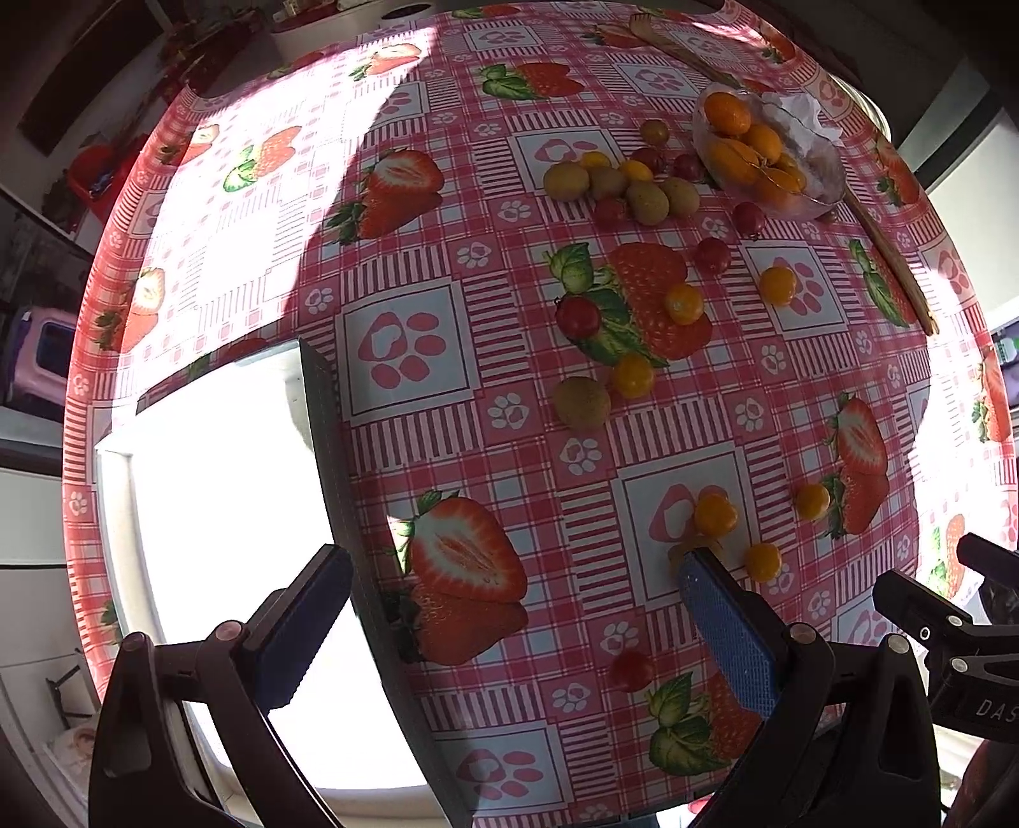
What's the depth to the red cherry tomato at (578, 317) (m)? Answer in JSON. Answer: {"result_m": 0.181}
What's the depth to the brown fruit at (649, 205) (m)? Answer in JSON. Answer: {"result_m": 0.186}
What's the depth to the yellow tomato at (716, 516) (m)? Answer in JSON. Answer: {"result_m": 0.163}
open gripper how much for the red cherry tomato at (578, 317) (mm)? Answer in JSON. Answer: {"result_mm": 22}
